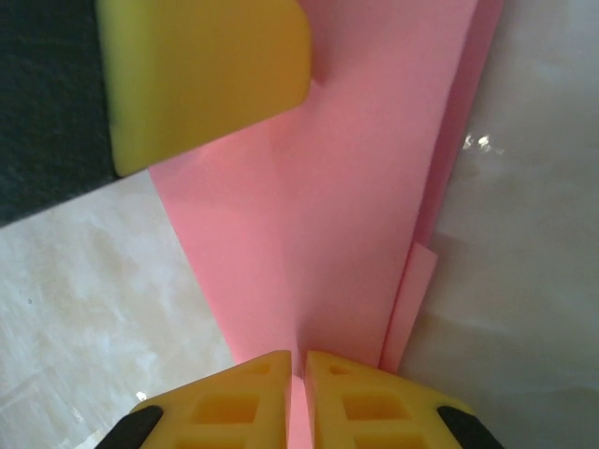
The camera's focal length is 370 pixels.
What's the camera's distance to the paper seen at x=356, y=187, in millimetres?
74 mm
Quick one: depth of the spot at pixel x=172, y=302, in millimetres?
120 mm
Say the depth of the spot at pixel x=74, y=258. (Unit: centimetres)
15.0 cm
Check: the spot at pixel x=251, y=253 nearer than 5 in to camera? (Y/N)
Y
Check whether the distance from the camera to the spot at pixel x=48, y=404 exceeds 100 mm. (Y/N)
Y
